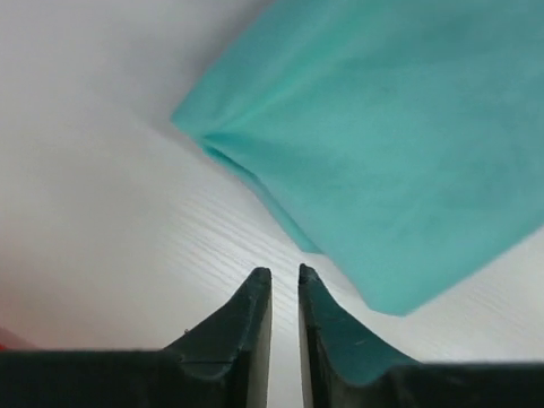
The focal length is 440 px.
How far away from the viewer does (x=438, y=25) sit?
248mm

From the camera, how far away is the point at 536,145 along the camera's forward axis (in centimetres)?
27.2

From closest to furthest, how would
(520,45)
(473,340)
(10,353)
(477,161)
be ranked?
(10,353)
(520,45)
(477,161)
(473,340)

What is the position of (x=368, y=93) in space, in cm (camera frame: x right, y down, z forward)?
(5.7, -6.5, 26.1)

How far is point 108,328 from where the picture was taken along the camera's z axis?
316 mm

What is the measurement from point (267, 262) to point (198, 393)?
25.7cm

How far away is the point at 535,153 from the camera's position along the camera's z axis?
0.898 ft

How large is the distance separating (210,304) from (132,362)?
11.17 inches

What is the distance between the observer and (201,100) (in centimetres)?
26.3

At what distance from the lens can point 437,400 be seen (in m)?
0.031

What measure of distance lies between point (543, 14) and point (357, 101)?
112 millimetres

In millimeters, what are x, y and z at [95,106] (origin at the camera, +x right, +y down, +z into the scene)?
(-105, -58, 265)

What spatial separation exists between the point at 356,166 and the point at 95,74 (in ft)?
0.540

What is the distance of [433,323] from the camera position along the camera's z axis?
1.038ft

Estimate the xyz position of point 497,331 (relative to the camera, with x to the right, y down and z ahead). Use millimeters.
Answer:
(167, 95, 319)

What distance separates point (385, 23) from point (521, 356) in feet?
0.870

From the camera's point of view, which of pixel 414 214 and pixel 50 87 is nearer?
pixel 50 87

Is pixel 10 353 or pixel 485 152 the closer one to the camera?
pixel 10 353

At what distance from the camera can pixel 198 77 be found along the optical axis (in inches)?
10.24

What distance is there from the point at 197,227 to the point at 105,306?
0.091m

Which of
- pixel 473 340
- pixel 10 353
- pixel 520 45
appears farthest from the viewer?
pixel 473 340

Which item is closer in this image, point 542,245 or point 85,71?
point 85,71

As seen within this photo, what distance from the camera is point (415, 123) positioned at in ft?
0.876
